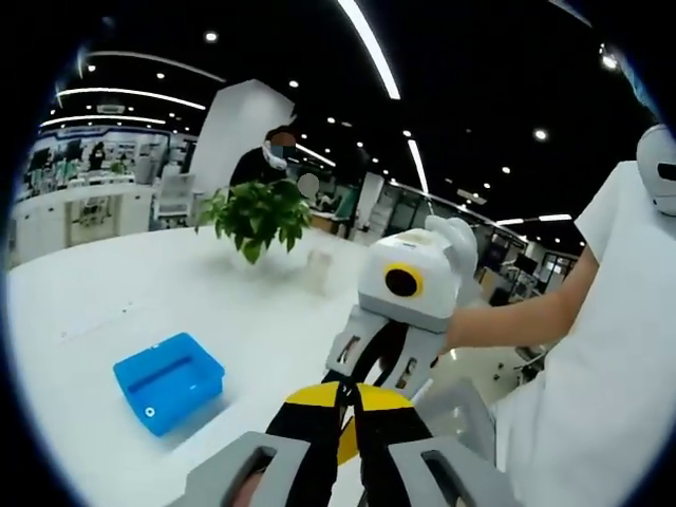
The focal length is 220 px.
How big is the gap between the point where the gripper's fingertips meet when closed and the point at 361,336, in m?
0.054

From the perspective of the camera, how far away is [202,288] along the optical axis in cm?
52.5

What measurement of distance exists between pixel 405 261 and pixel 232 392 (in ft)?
1.140

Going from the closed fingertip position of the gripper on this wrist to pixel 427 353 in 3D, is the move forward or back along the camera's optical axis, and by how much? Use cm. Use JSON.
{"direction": "forward", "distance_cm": 3.2}

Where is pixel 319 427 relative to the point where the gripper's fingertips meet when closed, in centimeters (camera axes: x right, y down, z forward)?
(-1.4, -0.5, -5.0)

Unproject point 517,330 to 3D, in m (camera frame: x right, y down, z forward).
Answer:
(0.213, 0.070, 0.221)

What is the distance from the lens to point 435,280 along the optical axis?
0.434 feet

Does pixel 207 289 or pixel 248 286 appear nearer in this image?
pixel 207 289

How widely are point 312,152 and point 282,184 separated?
4.749 metres

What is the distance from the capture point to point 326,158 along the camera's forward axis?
4.607 m

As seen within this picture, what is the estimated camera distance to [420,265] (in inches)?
5.27

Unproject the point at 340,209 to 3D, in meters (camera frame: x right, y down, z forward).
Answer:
(-0.087, -0.567, 1.874)

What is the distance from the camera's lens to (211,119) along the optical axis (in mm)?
2309

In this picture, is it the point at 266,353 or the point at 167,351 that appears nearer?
the point at 167,351

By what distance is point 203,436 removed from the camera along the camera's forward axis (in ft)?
0.653

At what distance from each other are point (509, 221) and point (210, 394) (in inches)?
240.02

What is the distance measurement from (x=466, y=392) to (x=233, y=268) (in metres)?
0.754

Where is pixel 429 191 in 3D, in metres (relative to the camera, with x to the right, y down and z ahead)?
(1.919, -2.035, 4.934)

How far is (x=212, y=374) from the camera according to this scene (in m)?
0.291

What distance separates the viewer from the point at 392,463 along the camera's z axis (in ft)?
0.152

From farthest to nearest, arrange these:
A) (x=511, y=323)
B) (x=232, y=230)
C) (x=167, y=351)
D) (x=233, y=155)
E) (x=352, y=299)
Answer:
(x=233, y=155) → (x=352, y=299) → (x=232, y=230) → (x=167, y=351) → (x=511, y=323)

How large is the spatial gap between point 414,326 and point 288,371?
0.323 m

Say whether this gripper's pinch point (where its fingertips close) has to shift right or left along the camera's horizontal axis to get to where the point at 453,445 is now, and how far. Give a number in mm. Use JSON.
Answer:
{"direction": "right", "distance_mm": 28}

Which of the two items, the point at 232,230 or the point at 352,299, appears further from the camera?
the point at 352,299

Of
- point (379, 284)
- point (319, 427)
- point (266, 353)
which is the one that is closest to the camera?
point (319, 427)

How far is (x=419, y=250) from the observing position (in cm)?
13.7

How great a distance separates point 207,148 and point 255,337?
340.5 centimetres
